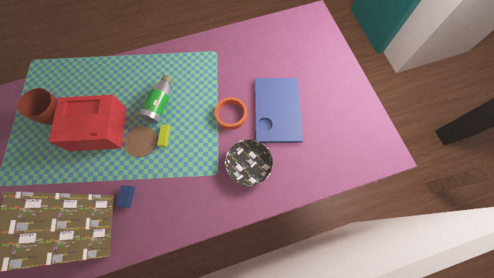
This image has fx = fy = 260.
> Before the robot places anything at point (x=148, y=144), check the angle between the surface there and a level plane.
About 0 deg
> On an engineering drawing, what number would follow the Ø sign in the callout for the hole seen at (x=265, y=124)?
About 42 millimetres
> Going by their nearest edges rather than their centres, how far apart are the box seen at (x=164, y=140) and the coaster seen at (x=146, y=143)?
About 8 millimetres
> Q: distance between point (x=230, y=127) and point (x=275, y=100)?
About 156 millimetres
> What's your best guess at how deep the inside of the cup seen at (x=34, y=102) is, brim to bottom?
About 85 millimetres
